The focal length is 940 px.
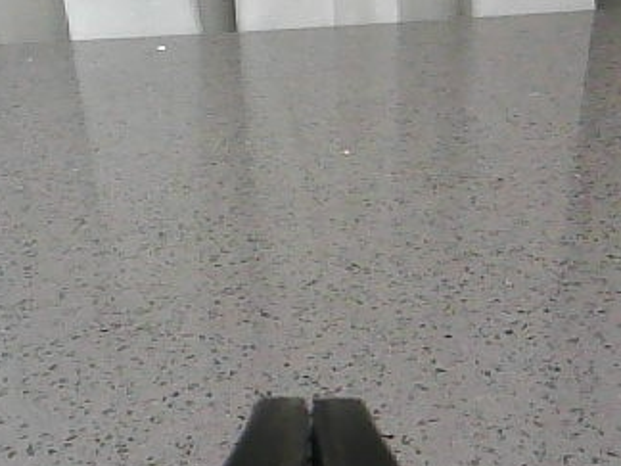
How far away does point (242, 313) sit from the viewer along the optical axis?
1.157 feet

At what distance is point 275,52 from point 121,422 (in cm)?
42.8

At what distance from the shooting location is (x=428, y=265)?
14.95 inches

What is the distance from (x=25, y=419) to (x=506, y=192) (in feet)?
0.80

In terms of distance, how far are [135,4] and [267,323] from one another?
1.518ft

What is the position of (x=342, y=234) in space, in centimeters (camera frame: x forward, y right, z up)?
(40.9, 1.4, -0.1)

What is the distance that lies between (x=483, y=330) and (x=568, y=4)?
48.6 centimetres

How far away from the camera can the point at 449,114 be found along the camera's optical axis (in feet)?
1.78

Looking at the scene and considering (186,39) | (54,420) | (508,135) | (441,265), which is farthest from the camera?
(186,39)

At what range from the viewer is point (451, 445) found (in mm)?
277

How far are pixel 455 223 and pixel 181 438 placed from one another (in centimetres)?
17.6

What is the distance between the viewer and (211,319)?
0.35 m

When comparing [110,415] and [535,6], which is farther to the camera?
[535,6]

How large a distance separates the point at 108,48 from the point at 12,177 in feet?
0.82

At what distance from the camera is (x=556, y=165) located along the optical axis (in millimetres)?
468

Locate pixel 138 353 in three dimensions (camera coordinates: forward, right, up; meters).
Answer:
(0.332, -0.060, -0.043)

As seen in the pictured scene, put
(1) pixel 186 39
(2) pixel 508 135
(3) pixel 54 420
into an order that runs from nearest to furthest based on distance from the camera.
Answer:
(3) pixel 54 420 → (2) pixel 508 135 → (1) pixel 186 39

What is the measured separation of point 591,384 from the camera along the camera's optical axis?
0.989 ft

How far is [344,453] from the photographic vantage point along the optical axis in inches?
3.80

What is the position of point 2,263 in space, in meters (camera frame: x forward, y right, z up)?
(0.400, -0.130, -0.013)

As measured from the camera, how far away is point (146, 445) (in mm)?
286

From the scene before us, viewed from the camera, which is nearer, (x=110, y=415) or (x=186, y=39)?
(x=110, y=415)

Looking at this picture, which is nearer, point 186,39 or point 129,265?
point 129,265
